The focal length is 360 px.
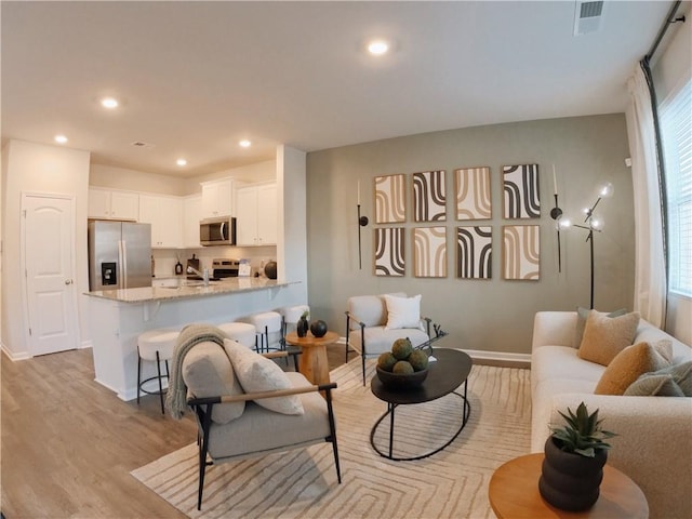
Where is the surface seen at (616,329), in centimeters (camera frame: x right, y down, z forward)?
(195, 50, 257)

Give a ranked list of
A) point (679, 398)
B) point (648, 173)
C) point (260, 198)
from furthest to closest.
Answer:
point (260, 198) → point (648, 173) → point (679, 398)

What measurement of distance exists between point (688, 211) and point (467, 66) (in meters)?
1.98

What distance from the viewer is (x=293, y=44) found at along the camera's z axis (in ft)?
8.42

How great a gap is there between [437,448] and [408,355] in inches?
25.8

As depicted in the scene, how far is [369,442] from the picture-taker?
8.10 ft

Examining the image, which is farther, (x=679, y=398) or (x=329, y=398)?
(x=329, y=398)

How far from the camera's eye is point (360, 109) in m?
3.77

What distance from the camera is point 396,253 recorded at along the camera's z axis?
477 centimetres

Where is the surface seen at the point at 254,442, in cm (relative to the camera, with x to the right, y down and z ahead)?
(-48, 96, 188)

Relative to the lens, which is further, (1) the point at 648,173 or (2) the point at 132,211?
(2) the point at 132,211

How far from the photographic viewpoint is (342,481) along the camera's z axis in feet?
6.75

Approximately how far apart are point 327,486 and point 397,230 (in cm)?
329

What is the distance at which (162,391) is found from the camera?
3.38 meters

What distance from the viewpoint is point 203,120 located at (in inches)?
156

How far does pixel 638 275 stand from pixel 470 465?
2443mm

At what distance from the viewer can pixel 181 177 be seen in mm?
6961

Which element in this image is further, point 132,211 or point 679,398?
point 132,211

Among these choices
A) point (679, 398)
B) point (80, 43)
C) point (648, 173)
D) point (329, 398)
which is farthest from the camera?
point (648, 173)

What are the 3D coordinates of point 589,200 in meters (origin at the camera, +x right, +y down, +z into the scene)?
(2.65, -0.64, 3.88)

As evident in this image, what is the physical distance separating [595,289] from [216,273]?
18.5 ft

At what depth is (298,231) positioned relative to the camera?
17.2 ft

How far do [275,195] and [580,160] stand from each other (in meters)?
3.91
